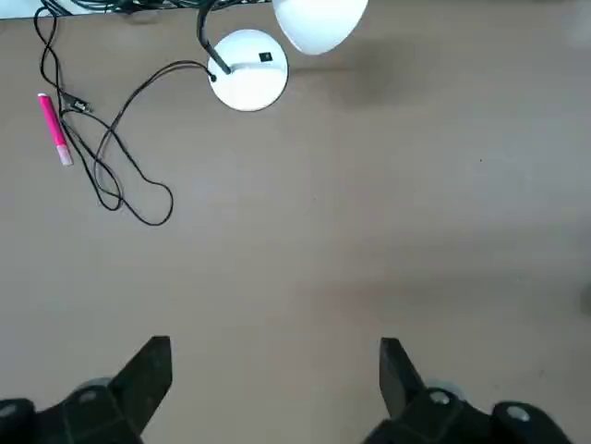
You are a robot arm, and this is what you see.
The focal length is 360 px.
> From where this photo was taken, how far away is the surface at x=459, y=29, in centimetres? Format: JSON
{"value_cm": 61.7}
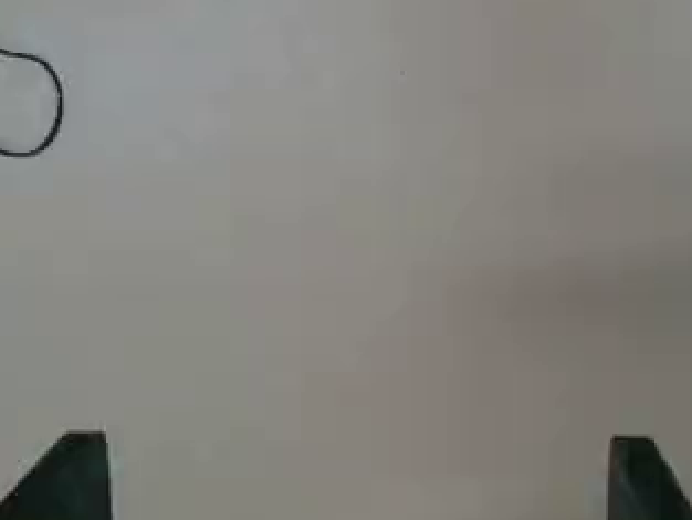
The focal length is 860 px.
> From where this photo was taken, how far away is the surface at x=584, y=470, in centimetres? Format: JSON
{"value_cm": 66.2}
